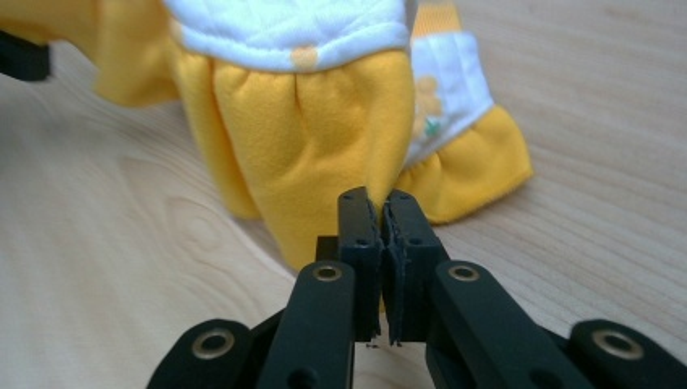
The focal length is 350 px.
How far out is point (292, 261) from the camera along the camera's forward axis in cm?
13.5

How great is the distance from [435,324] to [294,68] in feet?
0.264

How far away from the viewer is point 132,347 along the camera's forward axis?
14.0cm

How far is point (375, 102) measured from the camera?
97 millimetres

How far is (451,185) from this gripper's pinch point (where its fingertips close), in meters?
0.046

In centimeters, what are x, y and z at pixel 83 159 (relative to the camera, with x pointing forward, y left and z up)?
(21.9, 16.2, 2.2)

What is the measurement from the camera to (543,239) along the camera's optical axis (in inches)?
5.01

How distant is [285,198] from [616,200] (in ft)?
0.396

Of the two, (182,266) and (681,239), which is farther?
(182,266)

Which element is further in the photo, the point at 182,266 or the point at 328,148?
the point at 182,266

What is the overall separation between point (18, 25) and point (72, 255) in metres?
0.122

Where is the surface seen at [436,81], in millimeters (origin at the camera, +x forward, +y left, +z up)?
(146, -39, 47)

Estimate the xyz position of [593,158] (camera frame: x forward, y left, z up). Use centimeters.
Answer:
(14.1, -10.1, 1.5)

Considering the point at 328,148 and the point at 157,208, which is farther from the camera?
the point at 157,208

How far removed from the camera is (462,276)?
72 mm

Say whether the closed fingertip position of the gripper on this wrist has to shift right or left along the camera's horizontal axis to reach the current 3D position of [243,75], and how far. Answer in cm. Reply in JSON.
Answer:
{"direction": "left", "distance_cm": 3.7}

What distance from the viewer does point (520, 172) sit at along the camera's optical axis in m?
0.136

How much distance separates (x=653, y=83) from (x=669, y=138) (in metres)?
0.032

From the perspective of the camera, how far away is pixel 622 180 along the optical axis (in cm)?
13.2

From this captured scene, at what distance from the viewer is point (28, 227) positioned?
7.67 inches

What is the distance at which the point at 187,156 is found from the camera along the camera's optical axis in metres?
0.197

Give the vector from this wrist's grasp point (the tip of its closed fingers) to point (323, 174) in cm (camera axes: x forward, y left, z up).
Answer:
(0.1, 1.5, 1.3)

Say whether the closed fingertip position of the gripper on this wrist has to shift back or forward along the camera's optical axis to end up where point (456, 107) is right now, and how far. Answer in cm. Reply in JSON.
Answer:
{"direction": "forward", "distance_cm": 3.0}

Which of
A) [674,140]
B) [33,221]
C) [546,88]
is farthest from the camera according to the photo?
[33,221]

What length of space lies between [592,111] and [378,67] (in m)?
0.116

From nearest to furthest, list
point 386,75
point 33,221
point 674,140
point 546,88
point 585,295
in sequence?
point 386,75, point 585,295, point 674,140, point 546,88, point 33,221

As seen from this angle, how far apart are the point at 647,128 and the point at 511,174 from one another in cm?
6.2
